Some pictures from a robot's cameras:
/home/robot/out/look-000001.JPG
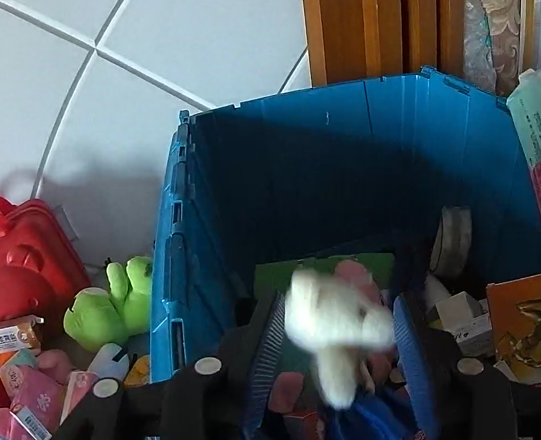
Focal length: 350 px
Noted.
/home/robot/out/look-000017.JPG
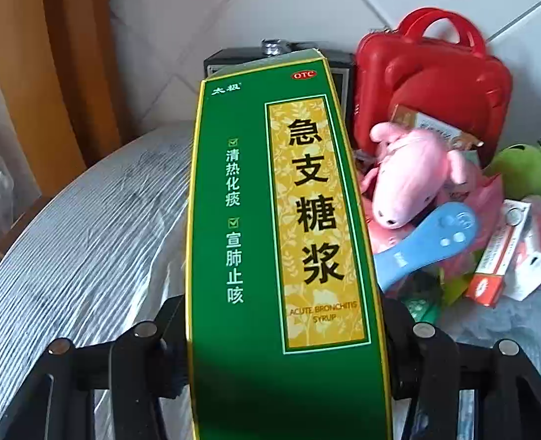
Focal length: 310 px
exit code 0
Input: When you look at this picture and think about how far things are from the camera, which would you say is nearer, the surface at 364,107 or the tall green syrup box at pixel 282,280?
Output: The tall green syrup box at pixel 282,280
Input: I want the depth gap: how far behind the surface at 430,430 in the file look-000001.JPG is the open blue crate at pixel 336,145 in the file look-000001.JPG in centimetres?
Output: About 47.3 cm
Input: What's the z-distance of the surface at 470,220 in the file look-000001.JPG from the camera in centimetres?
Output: About 42.8 cm
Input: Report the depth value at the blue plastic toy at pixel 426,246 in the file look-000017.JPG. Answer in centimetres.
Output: About 26.1 cm
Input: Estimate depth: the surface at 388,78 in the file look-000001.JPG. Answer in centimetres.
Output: About 49.7 cm
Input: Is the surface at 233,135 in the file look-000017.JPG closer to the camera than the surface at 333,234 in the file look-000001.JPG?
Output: Yep
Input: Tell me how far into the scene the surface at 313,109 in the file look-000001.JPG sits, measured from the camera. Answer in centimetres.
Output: About 50.1 cm
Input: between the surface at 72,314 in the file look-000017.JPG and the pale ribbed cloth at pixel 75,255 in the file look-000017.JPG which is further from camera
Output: The pale ribbed cloth at pixel 75,255 in the file look-000017.JPG
